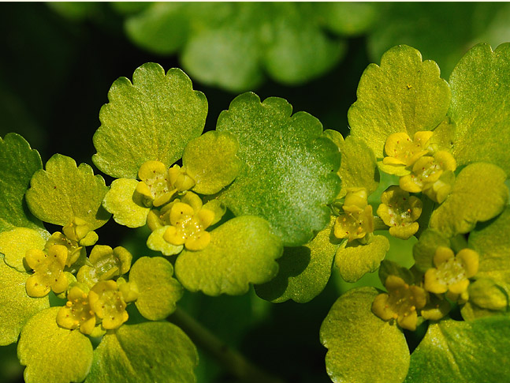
how far is the yellow-green flower cluster near [428, 290] from the green leaf with serrated edge near [466, 381] in real life
Roughly is fine.

1 cm

Report the depth value at the green plant near [280, 242]. Roughly is fine.

10 cm

Is the surface at [467, 135] more than 20 cm from where the picture was taken?

No

Depth to the yellow-green flower cluster near [428, 290], please. Roughly is fine.

10 cm

What is the distance between the camera and the green leaf with serrated edge near [466, 381]? Roughly is fine.

10 cm

Based on this photo, what's the distance between the green plant near [280, 242] and the surface at [185, 118]? Roughly is fine.

2 cm

